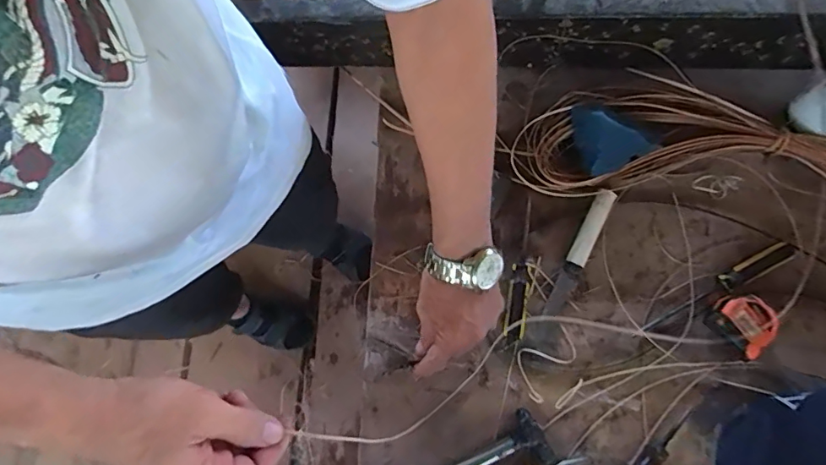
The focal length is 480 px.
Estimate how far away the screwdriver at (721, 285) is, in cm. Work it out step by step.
Opposite edges: (641, 327), (795, 246)
Actual size across the line of sight ≈ 19.9 cm
Size in the image = sqrt((795 - 641)^2 + (327 - 246)^2) = 174 px
Depth = focal length * actual size / size in the image = 480 * 19.9 / 174 = 54.9 cm
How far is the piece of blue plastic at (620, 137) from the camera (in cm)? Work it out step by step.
Opposite edges: (572, 141), (657, 141)
Actual size across the line of sight ≈ 9.6 cm
Size in the image = 657 - 572 = 85 px
Depth = focal length * actual size / size in the image = 480 * 9.6 / 85 = 54.2 cm
